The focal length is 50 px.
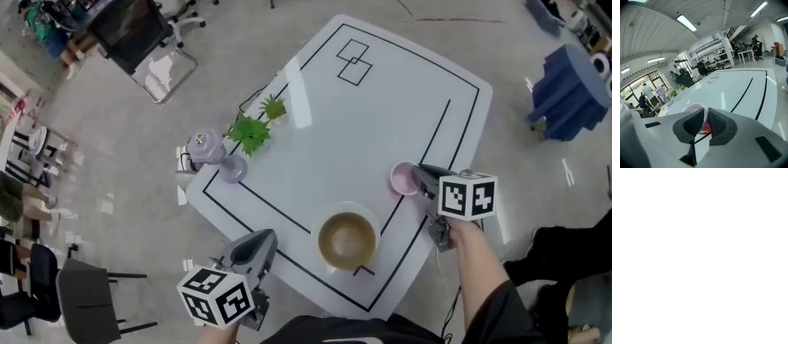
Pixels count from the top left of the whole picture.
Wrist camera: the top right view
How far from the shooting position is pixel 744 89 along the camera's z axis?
0.588 feet

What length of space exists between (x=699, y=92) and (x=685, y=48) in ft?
13.83

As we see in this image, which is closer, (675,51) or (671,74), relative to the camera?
(675,51)

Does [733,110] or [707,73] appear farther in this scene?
[707,73]

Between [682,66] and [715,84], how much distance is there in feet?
16.60

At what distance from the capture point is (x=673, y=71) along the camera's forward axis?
14.565 ft

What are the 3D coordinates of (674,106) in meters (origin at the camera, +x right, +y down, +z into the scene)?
(-0.213, 0.167, 0.317)

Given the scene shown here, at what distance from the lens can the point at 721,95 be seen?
0.737ft

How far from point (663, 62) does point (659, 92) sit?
4.94m

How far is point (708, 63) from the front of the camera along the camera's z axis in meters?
4.11

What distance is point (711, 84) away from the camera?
37.7 centimetres

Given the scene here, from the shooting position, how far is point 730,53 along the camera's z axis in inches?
104.55

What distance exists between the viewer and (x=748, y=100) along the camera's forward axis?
0.434 ft

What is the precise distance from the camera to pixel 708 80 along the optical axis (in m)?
0.46

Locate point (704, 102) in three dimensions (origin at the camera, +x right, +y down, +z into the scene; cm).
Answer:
(0.2, 9.1, 23.9)

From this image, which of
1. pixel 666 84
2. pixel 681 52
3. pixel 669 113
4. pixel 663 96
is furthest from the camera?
pixel 666 84

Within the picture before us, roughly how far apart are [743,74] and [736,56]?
470.2cm
